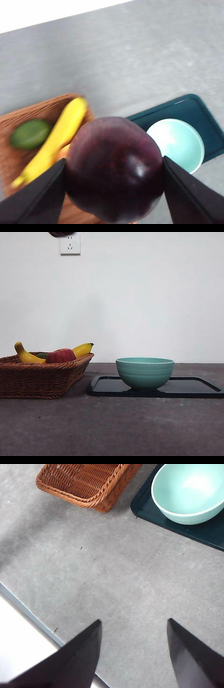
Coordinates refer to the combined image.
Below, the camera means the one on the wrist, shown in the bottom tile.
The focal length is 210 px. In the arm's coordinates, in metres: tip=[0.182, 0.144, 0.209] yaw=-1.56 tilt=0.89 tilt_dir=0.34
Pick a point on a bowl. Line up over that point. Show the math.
Bowl: pixel (192, 491)
Where the gripper would land: (185, 656)
Gap right in the image ≈ 0.043 m
Gap up in the image ≈ 0.262 m
Image right, in the arm's axes = (cos(yaw), sin(yaw)) = (cos(-1.56), sin(-1.56)) = (0.011, -1.000)
Image up, in the arm's axes = (-sin(yaw), cos(yaw)) = (1.000, 0.011)
Move = gap right * image right + gap up * image up = 0.043 * (0.011, -1.000) + 0.262 * (1.000, 0.011) = (0.262, -0.040) m
Target = tip + move = (0.182, 0.144) + (0.262, -0.040) = (0.444, 0.104) m
Distance to move = sqrt(0.262^2 + (-0.040)^2) = 0.265 m
Lined up to begin with (within 0.02 m)? 0.265 >= 0.02, so no
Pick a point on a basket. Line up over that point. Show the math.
Basket: pixel (86, 482)
Where the gripper would land: (185, 656)
Gap right in the image ≈ -0.171 m
Gap up in the image ≈ 0.355 m
Image right, in the arm's axes = (cos(yaw), sin(yaw)) = (cos(-1.56), sin(-1.56)) = (0.011, -1.000)
Image up, in the arm's axes = (-sin(yaw), cos(yaw)) = (1.000, 0.011)
Move = gap right * image right + gap up * image up = -0.171 * (0.011, -1.000) + 0.355 * (1.000, 0.011) = (0.353, 0.175) m
Target = tip + move = (0.182, 0.144) + (0.353, 0.175) = (0.535, 0.319) m
Distance to move = sqrt(0.353^2 + 0.175^2) = 0.394 m
Lined up to begin with (within 0.02 m)? 0.394 >= 0.02, so no
